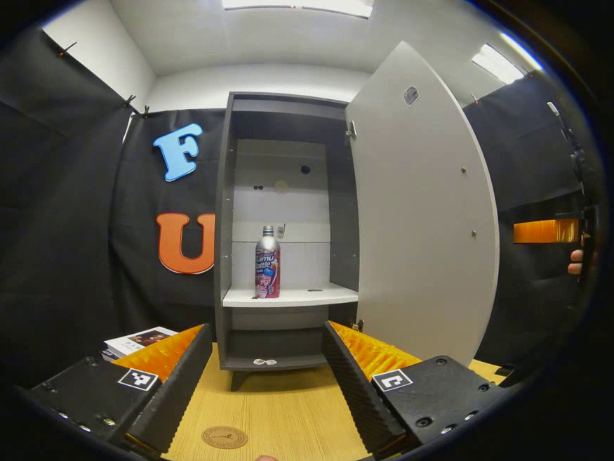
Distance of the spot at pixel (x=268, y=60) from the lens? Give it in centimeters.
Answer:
157.9 cm
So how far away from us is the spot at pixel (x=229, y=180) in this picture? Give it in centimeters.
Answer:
53.9 cm
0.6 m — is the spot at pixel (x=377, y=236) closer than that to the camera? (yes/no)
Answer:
Yes
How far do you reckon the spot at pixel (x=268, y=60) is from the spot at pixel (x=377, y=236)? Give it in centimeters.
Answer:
226.6 cm
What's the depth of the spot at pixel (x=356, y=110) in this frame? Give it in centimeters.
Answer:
50.6 cm
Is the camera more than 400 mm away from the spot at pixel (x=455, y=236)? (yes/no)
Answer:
No
